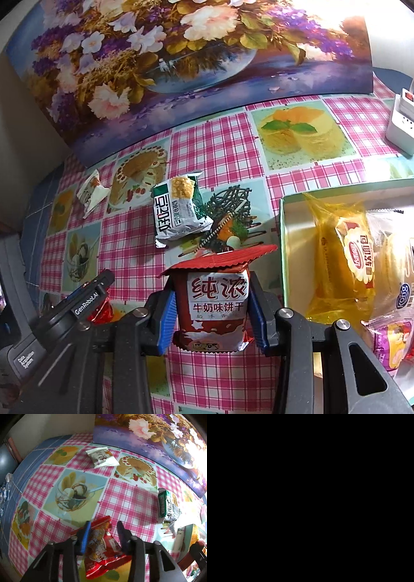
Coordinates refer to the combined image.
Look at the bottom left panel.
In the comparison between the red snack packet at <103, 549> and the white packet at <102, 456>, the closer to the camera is the red snack packet.
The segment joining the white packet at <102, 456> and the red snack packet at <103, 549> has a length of 0.187 meters.
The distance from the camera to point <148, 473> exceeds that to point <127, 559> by 0.103 meters.
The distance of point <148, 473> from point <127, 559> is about 0.206 meters.
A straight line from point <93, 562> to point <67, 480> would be 0.168 meters long.
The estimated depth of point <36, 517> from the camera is 0.131 meters.
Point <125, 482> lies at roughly 0.165 meters from the camera.
